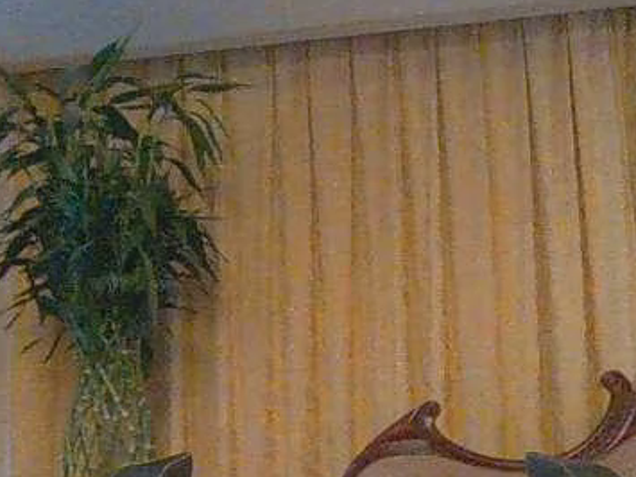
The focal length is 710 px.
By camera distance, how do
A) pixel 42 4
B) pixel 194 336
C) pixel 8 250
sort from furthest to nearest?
pixel 194 336, pixel 42 4, pixel 8 250

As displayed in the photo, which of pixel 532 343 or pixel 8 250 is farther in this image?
pixel 532 343

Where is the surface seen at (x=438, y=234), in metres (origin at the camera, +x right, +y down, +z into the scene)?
(0.465, -0.013, 2.731)

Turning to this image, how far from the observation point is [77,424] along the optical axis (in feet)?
7.00

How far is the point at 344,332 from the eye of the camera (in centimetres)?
275.7

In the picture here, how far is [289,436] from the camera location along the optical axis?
8.972 feet

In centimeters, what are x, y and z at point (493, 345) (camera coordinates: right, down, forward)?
(66.3, 40.4, 262.6)

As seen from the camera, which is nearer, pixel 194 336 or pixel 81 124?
pixel 81 124

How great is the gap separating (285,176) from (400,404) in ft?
3.34

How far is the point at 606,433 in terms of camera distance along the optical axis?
6.691 ft

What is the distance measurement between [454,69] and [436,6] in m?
0.30

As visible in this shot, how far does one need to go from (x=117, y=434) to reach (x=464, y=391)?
126.8 centimetres

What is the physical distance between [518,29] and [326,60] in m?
0.76

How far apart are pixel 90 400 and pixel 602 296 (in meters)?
1.82

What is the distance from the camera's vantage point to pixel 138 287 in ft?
7.19

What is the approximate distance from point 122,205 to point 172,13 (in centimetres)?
79.0

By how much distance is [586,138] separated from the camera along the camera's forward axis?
2.67 metres

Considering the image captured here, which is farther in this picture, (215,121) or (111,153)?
(215,121)

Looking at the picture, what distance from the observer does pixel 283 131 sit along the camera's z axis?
2931mm

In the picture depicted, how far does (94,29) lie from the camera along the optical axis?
2691 millimetres

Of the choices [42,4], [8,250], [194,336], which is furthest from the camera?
[194,336]

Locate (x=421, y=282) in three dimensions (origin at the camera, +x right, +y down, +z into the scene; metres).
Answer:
(0.403, 0.173, 2.716)

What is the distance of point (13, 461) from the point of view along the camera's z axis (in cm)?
288.6
